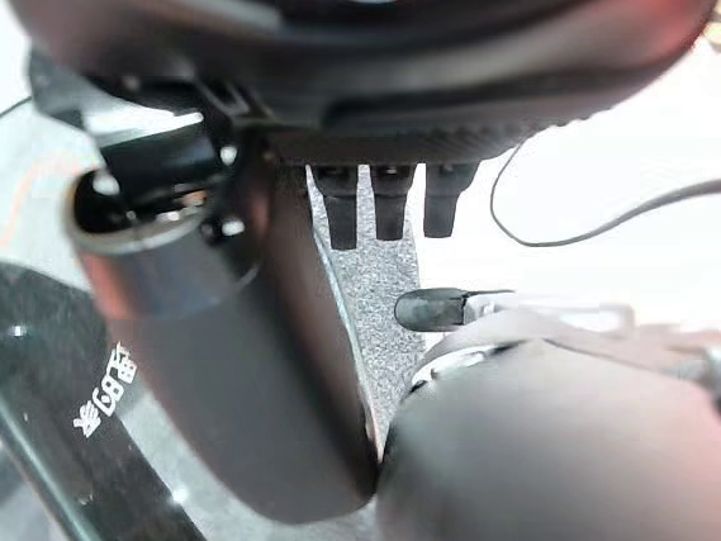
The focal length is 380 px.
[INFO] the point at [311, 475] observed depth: 8.3cm
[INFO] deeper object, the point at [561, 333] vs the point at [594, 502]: the point at [561, 333]
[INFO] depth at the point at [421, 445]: 9.3cm
